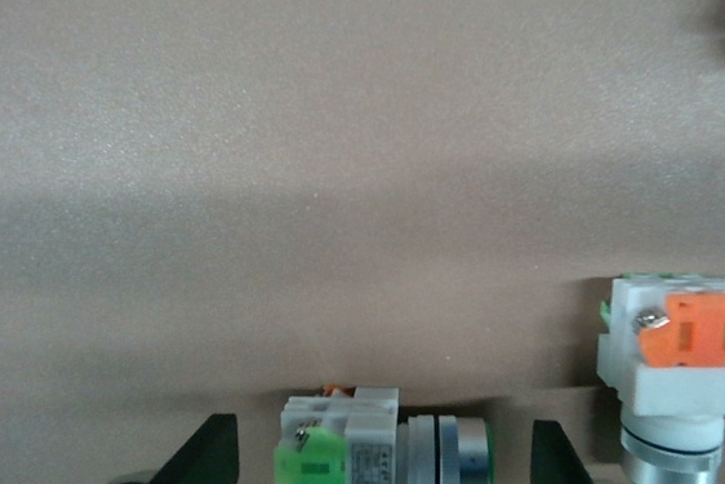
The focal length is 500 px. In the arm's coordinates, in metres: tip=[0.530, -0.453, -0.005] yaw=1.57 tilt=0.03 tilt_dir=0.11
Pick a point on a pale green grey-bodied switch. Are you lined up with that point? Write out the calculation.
Pale green grey-bodied switch: at (374, 467)
Spot straight below the gripper: (385, 448)
Error right in the image ≈ -0.001 m
Error up in the image ≈ 0.008 m (as if seen from straight overhead; perspective puts the point's pixel below the landing spot)
Image right, in the arm's axes = (cos(yaw), sin(yaw)) = (cos(1.57), sin(1.57)) = (0.001, 1.000)
Image up, in the arm's axes = (-sin(yaw), cos(yaw)) = (-1.000, 0.001)
Move = error right × image right + error up × image up = -0.001 × (0.001, 1.000) + 0.008 × (-1.000, 0.001) = (-0.008, -0.001) m
Goal = tip + move = (0.530, -0.453) + (-0.008, -0.001) = (0.522, -0.454) m
Distance to move = √((-0.008)² + (-0.001)²) = 0.008 m
Lined up (within 0.02 m)? 0.008 < 0.02, so yes
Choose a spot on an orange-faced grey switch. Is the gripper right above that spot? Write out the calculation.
Orange-faced grey switch: at (690, 377)
Spot straight below the gripper: (385, 448)
Error right in the image ≈ 0.083 m
Error up in the image ≈ 0.033 m
Image right, in the arm's axes = (cos(yaw), sin(yaw)) = (cos(1.57), sin(1.57)) = (0.001, 1.000)
Image up, in the arm's axes = (-sin(yaw), cos(yaw)) = (-1.000, 0.001)
Move = error right × image right + error up × image up = 0.083 × (0.001, 1.000) + 0.033 × (-1.000, 0.001) = (-0.033, 0.083) m
Goal = tip + move = (0.530, -0.453) + (-0.033, 0.083) = (0.497, -0.370) m
Distance to move = √((-0.033)² + 0.083²) = 0.089 m
Lined up (within 0.02 m)? 0.089 ≥ 0.02, so no
